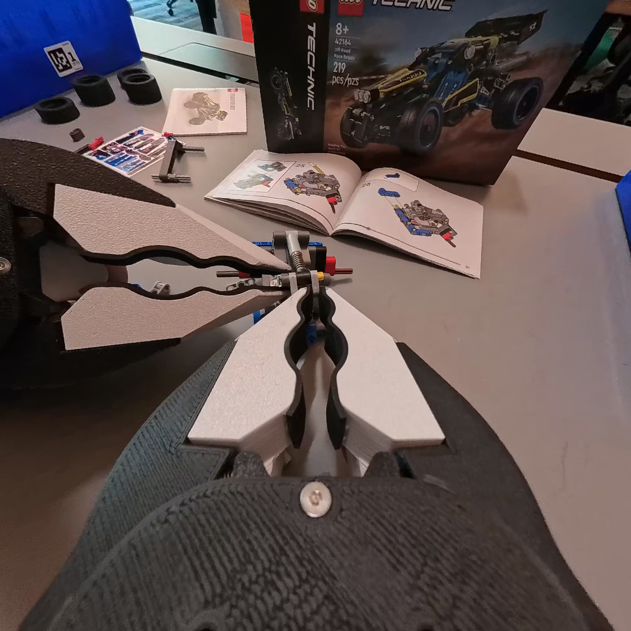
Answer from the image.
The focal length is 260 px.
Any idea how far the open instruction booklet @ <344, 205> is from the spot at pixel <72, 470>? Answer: That's roughly 11.0 inches.
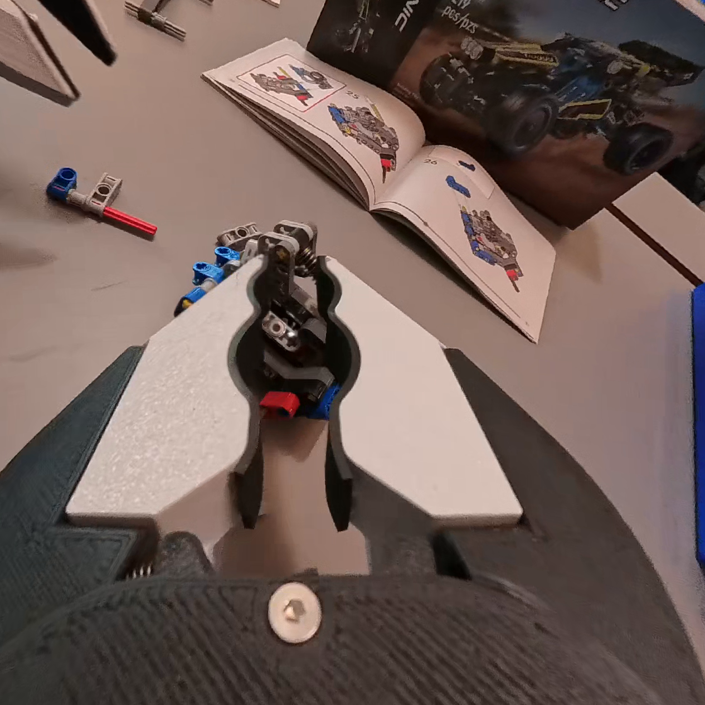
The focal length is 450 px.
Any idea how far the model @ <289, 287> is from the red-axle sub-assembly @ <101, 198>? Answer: That's roughly 4.2 inches.
